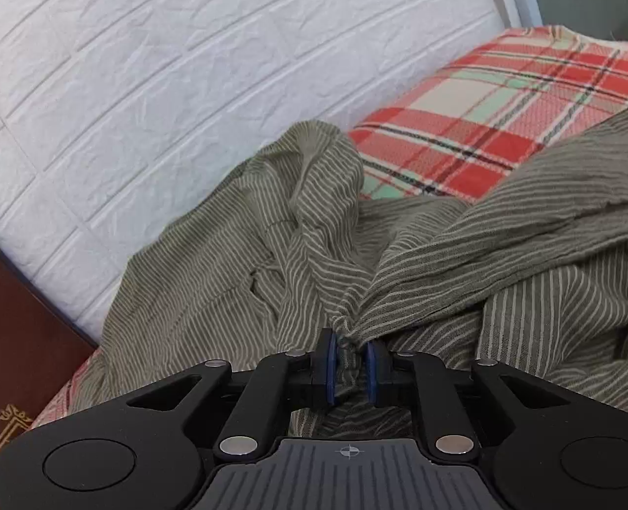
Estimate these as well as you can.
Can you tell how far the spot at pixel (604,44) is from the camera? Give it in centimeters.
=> approx. 28.4 centimeters
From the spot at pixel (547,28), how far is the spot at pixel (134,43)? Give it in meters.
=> approx. 0.515 meters
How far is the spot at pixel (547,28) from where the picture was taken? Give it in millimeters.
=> approx. 358 millimeters
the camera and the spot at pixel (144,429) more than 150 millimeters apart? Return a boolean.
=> false
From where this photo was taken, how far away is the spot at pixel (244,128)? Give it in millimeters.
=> approx. 389 millimeters
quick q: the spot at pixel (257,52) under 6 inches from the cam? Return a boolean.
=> false
